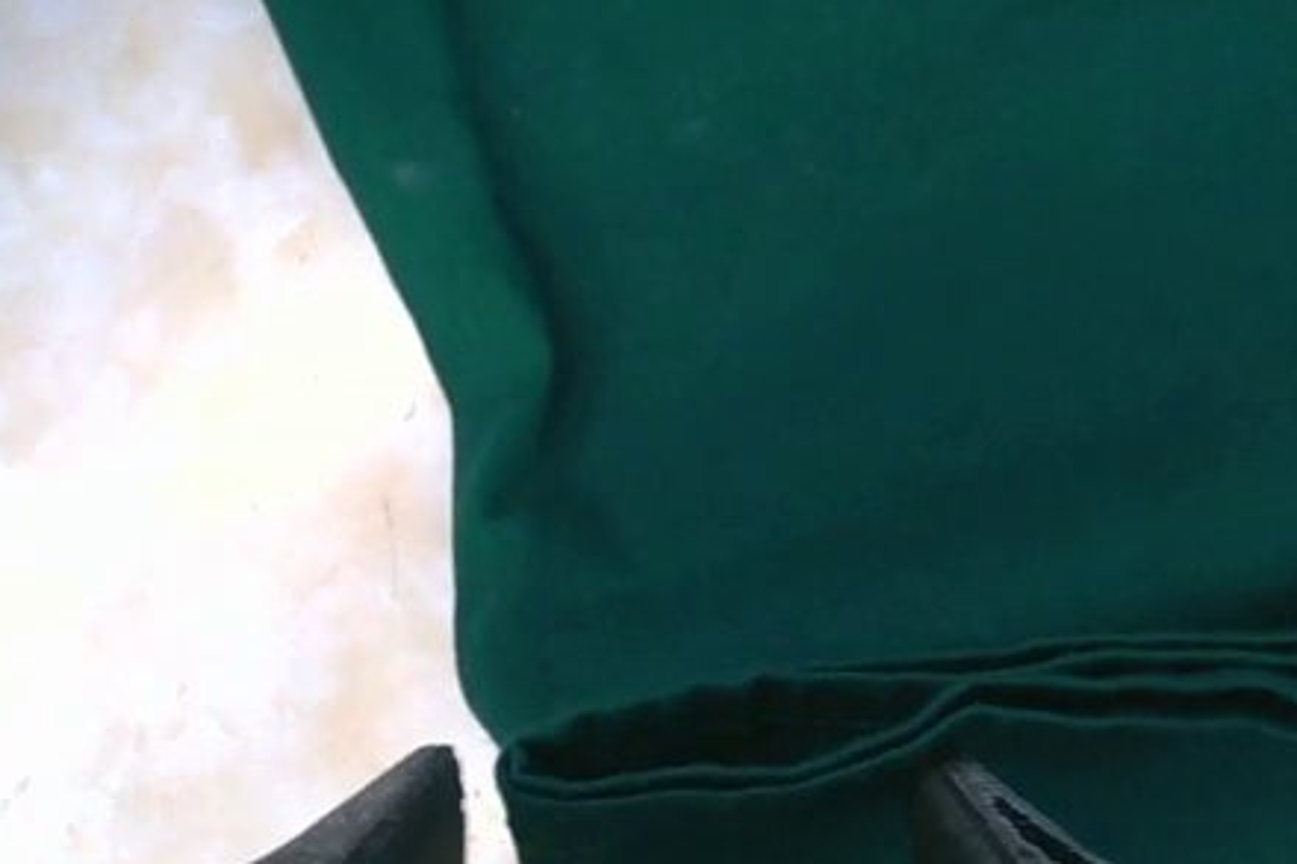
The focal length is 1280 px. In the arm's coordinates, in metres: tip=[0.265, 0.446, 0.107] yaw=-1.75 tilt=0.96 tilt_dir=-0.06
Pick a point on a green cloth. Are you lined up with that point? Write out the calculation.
Green cloth: pixel (1192, 322)
Where the gripper would land if it went straight down: (721, 761)
Gap right in the image ~ 0.065 m
Gap up in the image ~ 0.062 m
Image right, in the arm's axes = (cos(yaw), sin(yaw)) = (cos(-1.75), sin(-1.75)) = (-0.178, -0.984)
Image up, in the arm's axes = (-sin(yaw), cos(yaw)) = (0.984, -0.178)
Move = gap right * image right + gap up * image up = 0.065 * (-0.178, -0.984) + 0.062 * (0.984, -0.178) = (0.049, -0.075) m
Target = tip + move = (0.265, 0.446) + (0.049, -0.075) = (0.314, 0.371) m
Distance to move = sqrt(0.049**2 + (-0.075)**2) = 0.090 m
Lined up (within 0.02 m)? 0.090 >= 0.02, so no
